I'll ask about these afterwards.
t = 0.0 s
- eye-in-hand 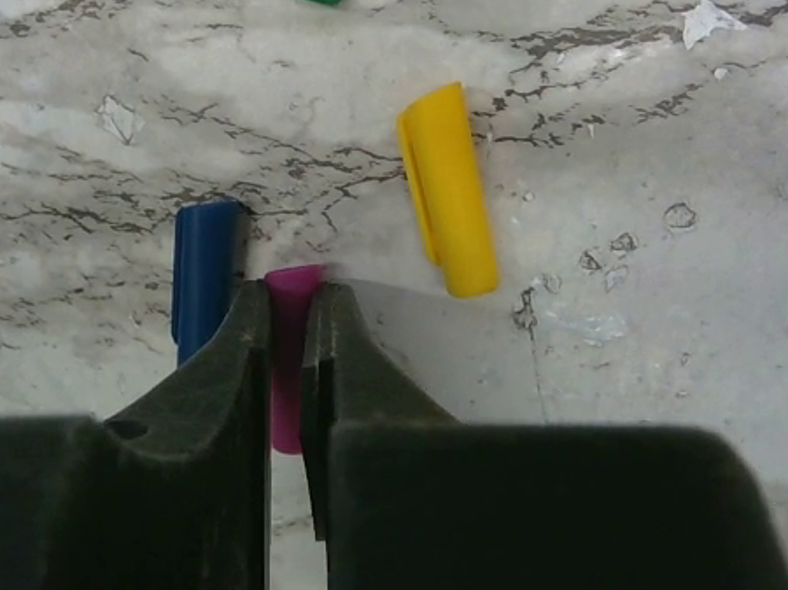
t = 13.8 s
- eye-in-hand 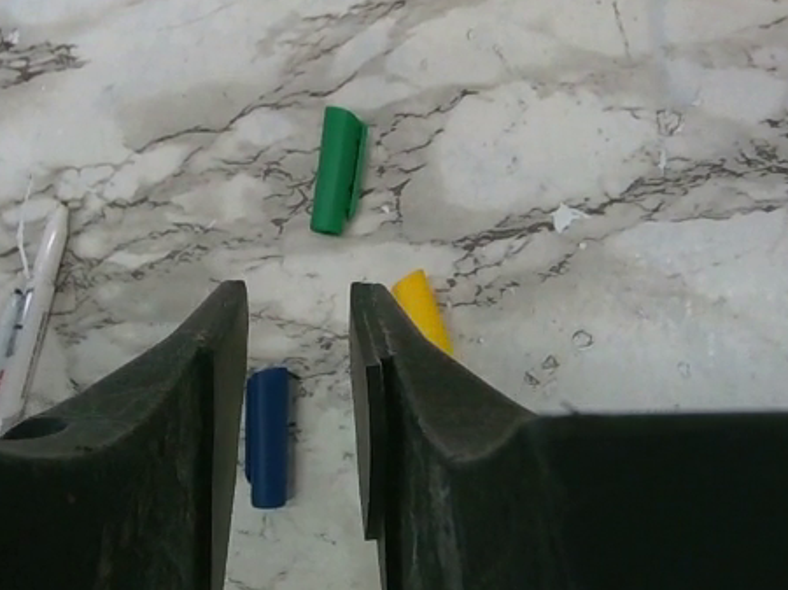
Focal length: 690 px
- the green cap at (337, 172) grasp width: 1.6 cm.
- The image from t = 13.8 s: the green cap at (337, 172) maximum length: 4.1 cm.
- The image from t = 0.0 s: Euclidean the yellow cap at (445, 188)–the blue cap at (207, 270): 5.3 cm.
